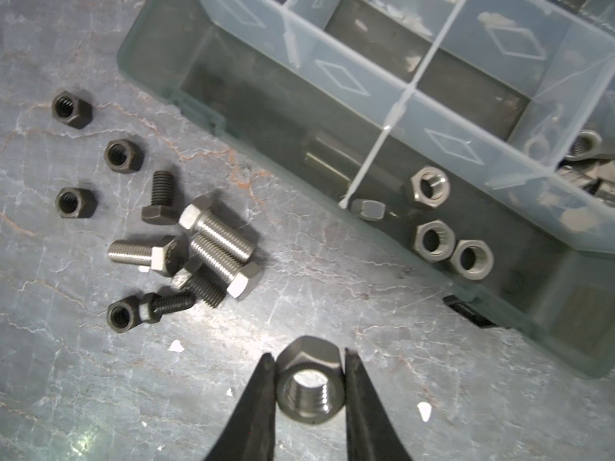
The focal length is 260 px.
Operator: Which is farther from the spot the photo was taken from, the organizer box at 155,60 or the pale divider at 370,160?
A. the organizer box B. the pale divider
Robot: A.
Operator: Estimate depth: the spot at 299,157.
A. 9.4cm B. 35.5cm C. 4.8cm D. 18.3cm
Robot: D.
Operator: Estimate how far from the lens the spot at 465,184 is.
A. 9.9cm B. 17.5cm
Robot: B.
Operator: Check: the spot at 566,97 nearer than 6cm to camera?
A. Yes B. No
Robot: B.
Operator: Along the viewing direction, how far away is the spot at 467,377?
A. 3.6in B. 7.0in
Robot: B.
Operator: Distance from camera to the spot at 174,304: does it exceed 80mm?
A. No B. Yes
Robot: B.
